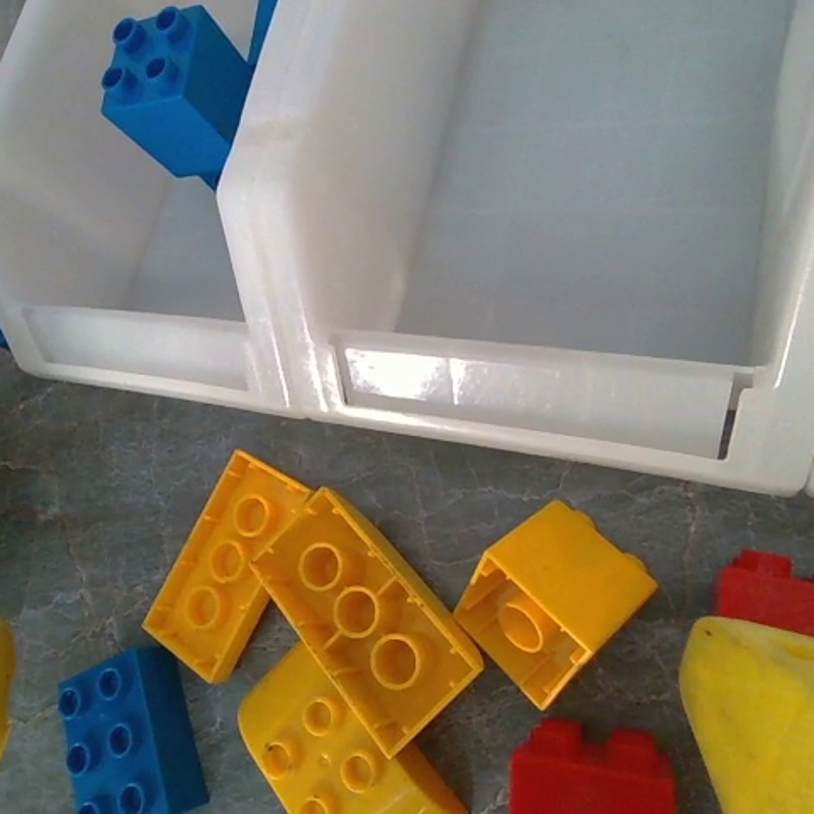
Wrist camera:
Operator: Suppose a robot labels objects in order along a horizontal pass, and the blue brick at pixel [131, 753] gets an earlier label than the red lego at pixel [565, 772]. Did it start at the right or left? Return JSON.
Robot: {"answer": "left"}
Operator: Which has fewer pixel columns between it and the image's right edge: the red lego at pixel [565, 772] or the blue brick at pixel [131, 753]? Return JSON.
Robot: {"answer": "the red lego"}
